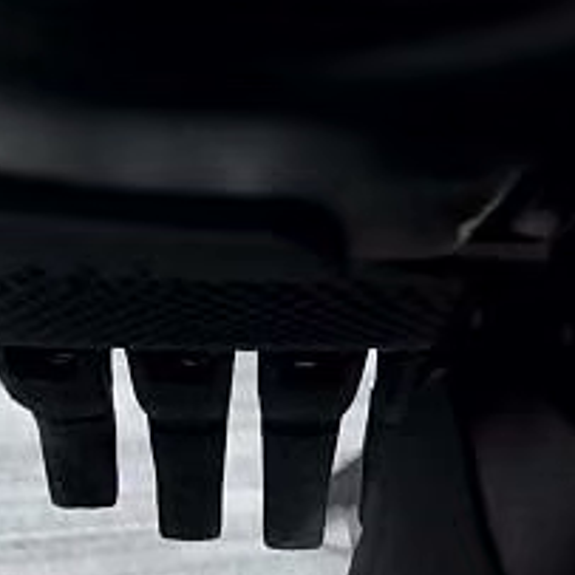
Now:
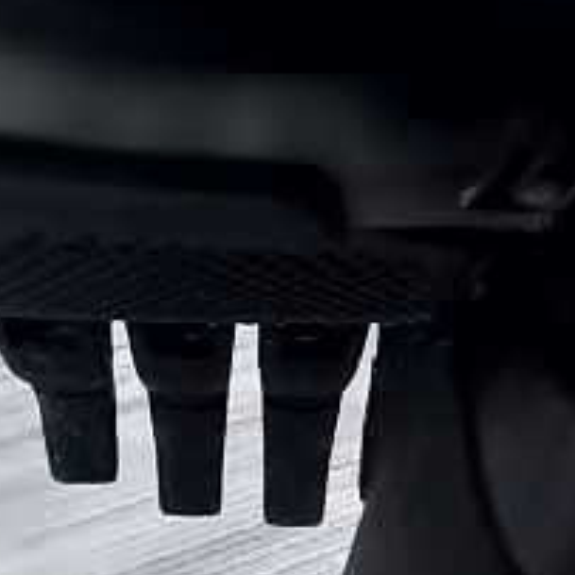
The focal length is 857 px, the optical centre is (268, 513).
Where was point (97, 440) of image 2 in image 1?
on the gripper
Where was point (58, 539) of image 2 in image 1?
out of view
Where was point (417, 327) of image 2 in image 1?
on the gripper
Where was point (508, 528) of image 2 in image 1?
on the gripper
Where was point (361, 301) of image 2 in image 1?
on the gripper
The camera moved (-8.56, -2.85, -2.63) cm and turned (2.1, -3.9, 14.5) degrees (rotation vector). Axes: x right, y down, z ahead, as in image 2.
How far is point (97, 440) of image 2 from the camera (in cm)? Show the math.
Match in image 1: it moves with the camera, so can't triangulate
Depth by eye ~ 14.8 cm
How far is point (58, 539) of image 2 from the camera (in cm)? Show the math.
Match in image 1: out of view, so can't triangulate
Depth by eye ~ 59.4 cm
